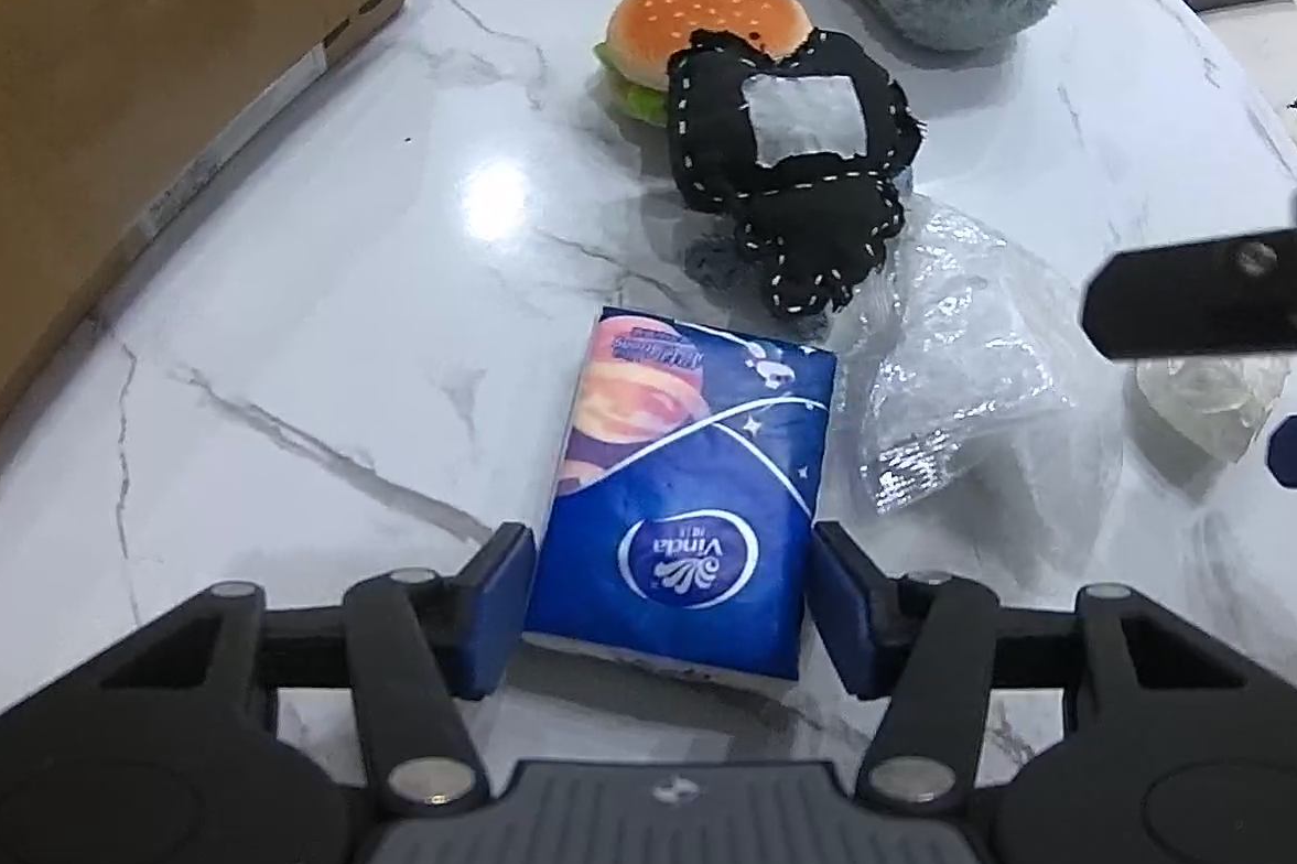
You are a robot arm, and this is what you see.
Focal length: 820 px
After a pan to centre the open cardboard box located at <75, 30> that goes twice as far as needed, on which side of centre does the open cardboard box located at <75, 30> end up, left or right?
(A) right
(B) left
A
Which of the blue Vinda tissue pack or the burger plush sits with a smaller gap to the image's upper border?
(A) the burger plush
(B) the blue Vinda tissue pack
A
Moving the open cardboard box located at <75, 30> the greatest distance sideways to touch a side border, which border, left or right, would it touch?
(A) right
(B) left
A
